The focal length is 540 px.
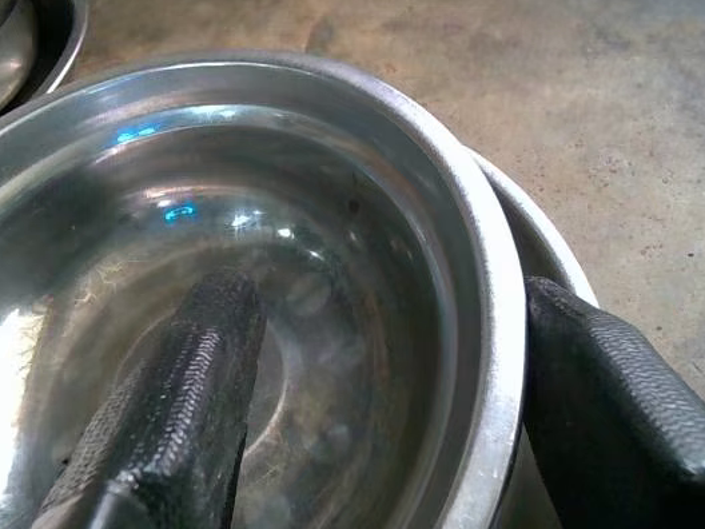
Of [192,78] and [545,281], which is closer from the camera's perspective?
[545,281]

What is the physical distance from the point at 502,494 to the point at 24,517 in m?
0.107

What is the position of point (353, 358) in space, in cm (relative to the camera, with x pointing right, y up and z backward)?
(0.0, -2.3, -13.4)

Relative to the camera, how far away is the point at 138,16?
0.853ft

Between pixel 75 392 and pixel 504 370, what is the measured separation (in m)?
0.115

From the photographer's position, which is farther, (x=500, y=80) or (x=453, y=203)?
(x=500, y=80)

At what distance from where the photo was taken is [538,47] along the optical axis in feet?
0.667

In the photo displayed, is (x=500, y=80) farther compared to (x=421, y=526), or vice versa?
(x=500, y=80)

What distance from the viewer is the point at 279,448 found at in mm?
127

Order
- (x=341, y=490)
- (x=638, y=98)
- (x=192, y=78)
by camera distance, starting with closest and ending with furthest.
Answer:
(x=341, y=490) → (x=192, y=78) → (x=638, y=98)

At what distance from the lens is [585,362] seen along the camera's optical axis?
2.89 inches

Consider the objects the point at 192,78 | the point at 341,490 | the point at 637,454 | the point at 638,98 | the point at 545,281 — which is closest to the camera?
the point at 637,454

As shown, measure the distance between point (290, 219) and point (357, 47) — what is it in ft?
0.351

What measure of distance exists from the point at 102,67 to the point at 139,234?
129 mm

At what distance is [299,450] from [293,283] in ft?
0.145

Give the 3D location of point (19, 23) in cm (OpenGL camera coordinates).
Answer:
(-13.8, 10.0, -21.5)

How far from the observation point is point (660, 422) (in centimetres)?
6.2

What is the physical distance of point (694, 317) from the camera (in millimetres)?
141

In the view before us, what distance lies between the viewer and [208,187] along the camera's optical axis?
5.99 inches

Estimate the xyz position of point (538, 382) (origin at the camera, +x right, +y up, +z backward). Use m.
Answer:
(0.028, -0.018, -0.084)

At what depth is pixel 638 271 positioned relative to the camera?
0.150 meters

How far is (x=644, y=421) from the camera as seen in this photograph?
63 mm

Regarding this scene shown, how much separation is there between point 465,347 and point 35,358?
116 mm
